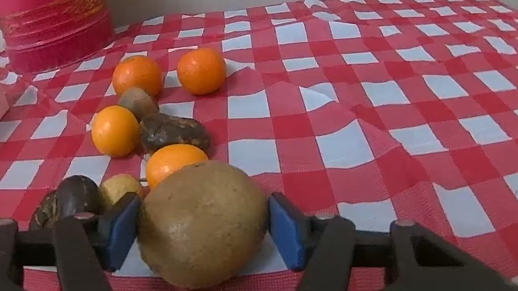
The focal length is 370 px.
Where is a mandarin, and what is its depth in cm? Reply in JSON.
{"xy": [201, 69], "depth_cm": 28.3}
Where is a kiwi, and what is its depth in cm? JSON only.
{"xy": [201, 227], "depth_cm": 12.1}
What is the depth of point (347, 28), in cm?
35.3
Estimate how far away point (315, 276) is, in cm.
6.6
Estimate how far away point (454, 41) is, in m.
0.315
